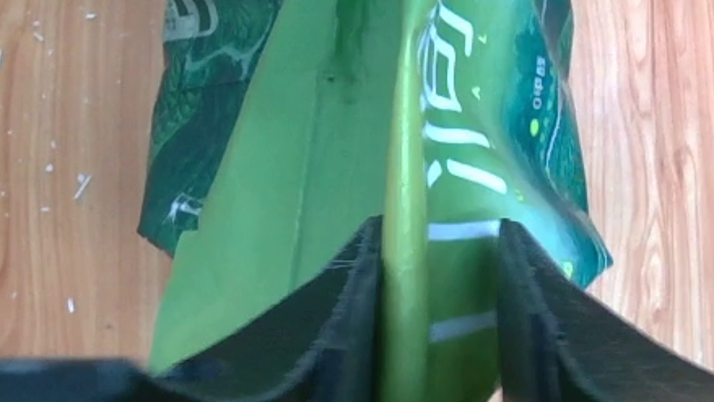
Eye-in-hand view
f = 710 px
### State whether the green bag seen at (368, 12) appears left or right of the gripper.
left

### What is the depth gap between the gripper fingertips and the green bag seen at (368, 12), along the approach direction only (centimetres)?
around 4.8 cm

